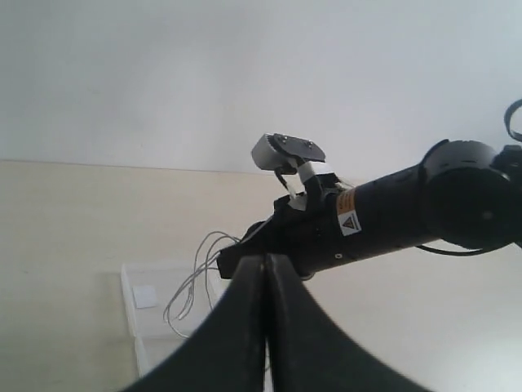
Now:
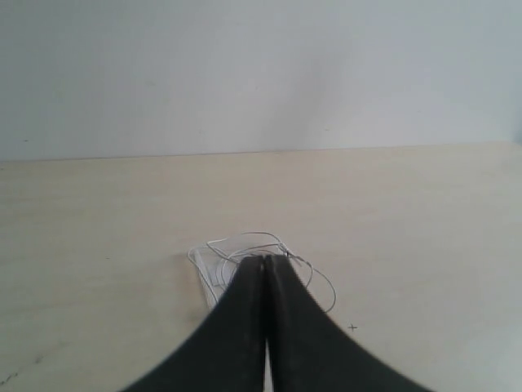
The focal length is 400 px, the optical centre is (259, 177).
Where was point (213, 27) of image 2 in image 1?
[165, 46]
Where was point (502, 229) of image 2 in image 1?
[417, 265]
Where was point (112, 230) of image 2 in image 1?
[34, 243]
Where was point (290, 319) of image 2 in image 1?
on the gripper
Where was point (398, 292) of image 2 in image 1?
hidden
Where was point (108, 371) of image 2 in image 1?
out of view
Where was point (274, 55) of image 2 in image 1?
[224, 80]
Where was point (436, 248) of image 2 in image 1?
[357, 281]
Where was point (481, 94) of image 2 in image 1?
[410, 137]
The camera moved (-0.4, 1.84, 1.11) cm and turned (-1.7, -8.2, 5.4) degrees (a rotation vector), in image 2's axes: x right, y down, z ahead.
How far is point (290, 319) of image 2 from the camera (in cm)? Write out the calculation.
In image 1: it moves with the camera, so can't triangulate
Estimated depth ≈ 8.1 cm
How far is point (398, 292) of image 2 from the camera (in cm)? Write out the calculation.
In image 1: hidden, so can't triangulate
Estimated depth ≈ 48.4 cm
